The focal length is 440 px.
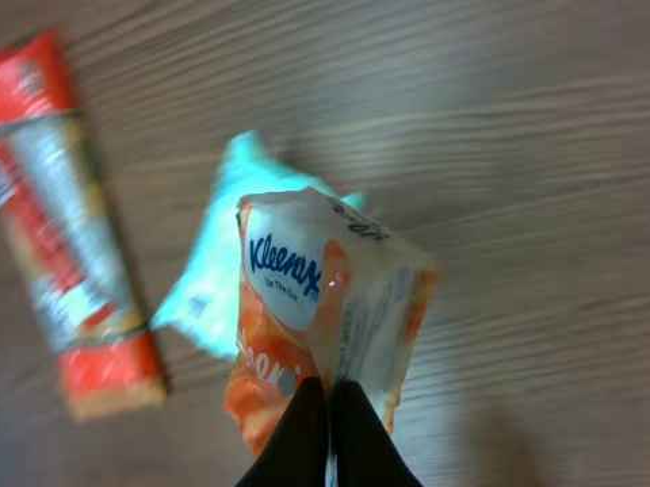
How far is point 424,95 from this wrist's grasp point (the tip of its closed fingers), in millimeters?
278

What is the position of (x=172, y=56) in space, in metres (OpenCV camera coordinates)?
(-0.118, -0.146, 0.343)

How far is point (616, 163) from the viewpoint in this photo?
31.1cm

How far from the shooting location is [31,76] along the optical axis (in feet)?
1.080

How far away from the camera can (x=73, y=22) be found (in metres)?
0.350

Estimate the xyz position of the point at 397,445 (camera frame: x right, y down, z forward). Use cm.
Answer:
(6.2, 17.3, 37.3)

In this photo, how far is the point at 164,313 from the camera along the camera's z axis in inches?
14.89

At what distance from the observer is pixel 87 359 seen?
368 millimetres

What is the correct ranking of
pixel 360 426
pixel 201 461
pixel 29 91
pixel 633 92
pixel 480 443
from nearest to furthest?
pixel 360 426
pixel 633 92
pixel 29 91
pixel 480 443
pixel 201 461

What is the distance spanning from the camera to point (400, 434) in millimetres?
371

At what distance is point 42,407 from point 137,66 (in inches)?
12.81

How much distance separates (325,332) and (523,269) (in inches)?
11.22

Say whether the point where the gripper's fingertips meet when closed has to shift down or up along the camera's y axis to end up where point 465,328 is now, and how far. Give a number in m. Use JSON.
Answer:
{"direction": "down", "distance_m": 0.033}

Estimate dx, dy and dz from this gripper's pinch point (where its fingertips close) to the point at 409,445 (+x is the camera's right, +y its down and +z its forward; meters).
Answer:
(0.070, 0.138, 0.277)

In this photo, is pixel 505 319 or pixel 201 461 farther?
pixel 201 461

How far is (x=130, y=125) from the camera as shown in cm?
35.8

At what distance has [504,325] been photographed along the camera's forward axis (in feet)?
1.124

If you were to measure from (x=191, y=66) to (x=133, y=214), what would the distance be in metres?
0.130

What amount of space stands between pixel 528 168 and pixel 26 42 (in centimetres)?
40.9

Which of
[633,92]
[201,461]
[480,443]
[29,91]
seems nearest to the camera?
[633,92]

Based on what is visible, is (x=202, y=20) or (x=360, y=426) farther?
(x=202, y=20)

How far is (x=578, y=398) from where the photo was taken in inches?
13.56

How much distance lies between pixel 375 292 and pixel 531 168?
0.899 ft

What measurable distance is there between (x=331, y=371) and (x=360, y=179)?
0.857 ft

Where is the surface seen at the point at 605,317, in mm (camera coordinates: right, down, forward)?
(217, 57, 331)

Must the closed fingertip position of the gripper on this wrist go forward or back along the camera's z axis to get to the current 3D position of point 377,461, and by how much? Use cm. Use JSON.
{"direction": "back", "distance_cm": 3.5}

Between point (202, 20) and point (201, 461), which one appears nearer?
point (202, 20)
